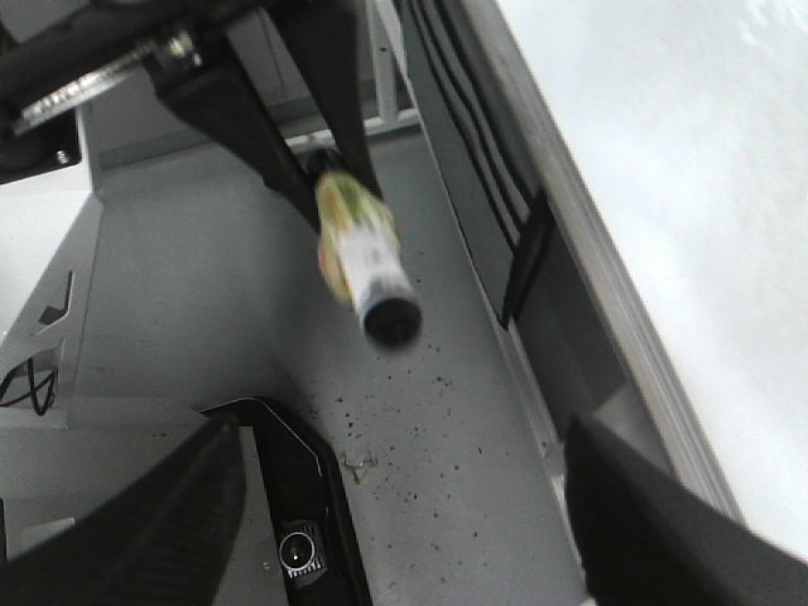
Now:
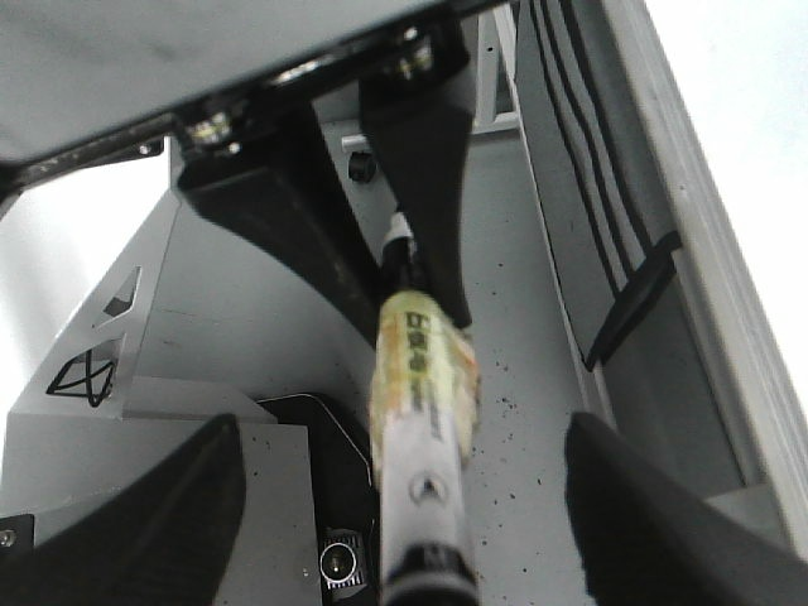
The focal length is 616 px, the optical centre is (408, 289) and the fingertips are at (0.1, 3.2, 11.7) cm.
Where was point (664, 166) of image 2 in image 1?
[519, 117]
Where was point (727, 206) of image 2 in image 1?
[567, 143]
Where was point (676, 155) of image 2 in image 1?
[526, 108]
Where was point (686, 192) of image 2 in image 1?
[537, 137]
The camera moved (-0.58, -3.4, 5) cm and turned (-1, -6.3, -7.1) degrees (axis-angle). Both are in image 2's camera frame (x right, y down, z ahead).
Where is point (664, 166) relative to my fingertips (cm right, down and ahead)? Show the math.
Match in image 1: (519, 117)
Lens distortion: small
With the camera's turn undone = (519, 117) rotated by (1, 6.3, 7.1) degrees = (613, 120)
Disparity in x = 613 - 664 = -51 px
Pixels from centre = 613 - 408 = 205 px
Depth = (focal length * move right - pixels from centre * move ahead) / disparity = (616 * (-0.58) - 205 * 5) / (-51) = (-357.28 - 1025) / (-51) = -1382.28 / (-51) = 27.1 cm
Right of the camera ≈ 11.1 cm
Down from the camera ≈ -5.4 cm
From the fingertips = (right, down, depth) - fingertips = (11.1, -5.4, 27.1) - (0.1, 3.2, 11.7) = (11.0, -8.6, 15.4) cm
Between the fingers? no
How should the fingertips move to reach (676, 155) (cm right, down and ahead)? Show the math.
Match in image 1: (526, 108)
Lens distortion: small
With the camera's turn undone = (526, 108) rotated by (1, 6.3, 7.1) degrees = (622, 112)
Disparity in x = 622 - 676 = -54 px
Pixels from centre = 622 - 408 = 214 px
Depth = (focal length * move right - pixels from centre * move ahead) / disparity = (616 * (-0.58) - 214 * 5) / (-54) = (-357.28 - 1070) / (-54) = -1427.28 / (-54) = 26.4 cm
Right of the camera = (x - centre x) * depth / focal length = (676 - 408) * 26.4 / 616 = 11.5 cm
Down from the camera = (y - centre y) * depth / focal length = (155 - 289) * 26.4 / 616 = -5.7 cm
From the fingertips = (right, down, depth) - fingertips = (11.5, -5.7, 26.4) - (0.1, 3.2, 11.7) = (11.4, -8.9, 14.7) cm
Between the fingers? no
